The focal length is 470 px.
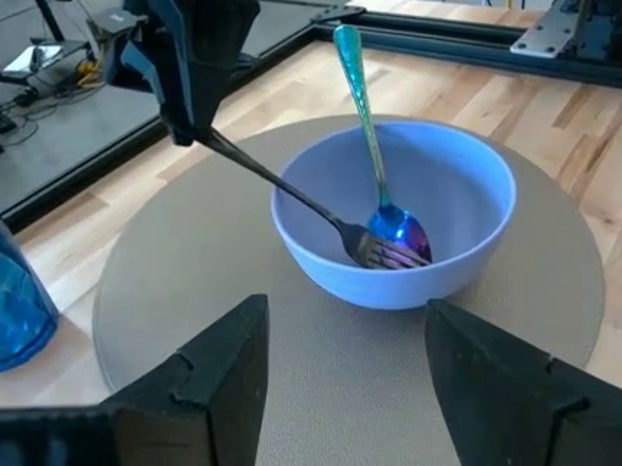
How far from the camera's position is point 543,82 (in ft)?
1.647

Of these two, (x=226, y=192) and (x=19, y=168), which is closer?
(x=226, y=192)

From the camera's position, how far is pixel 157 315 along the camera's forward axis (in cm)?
34.1

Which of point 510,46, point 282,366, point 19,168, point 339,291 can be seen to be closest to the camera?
point 339,291

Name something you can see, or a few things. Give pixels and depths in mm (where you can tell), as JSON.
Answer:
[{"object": "blue spoon", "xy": [367, 131]}, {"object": "pale bowl", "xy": [478, 189], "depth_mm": 307}, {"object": "dark fork", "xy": [357, 242], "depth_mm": 310}]

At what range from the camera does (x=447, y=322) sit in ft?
0.298

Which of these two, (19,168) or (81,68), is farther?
(81,68)

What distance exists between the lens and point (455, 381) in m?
0.088

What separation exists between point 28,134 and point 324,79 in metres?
2.506

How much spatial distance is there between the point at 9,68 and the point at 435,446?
3.436 m

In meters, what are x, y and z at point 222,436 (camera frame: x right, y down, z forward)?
(-0.013, 0.030, 0.067)

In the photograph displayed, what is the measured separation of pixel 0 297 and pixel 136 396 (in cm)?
29.5

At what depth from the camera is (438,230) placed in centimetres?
33.2

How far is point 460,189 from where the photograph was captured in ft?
1.047

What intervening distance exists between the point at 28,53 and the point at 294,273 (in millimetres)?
3327

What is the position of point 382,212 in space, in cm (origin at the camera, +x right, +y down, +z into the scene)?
(4.9, -1.4, 32.1)

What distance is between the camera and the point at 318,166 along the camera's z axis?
13.70 inches

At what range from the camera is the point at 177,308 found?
1.128ft
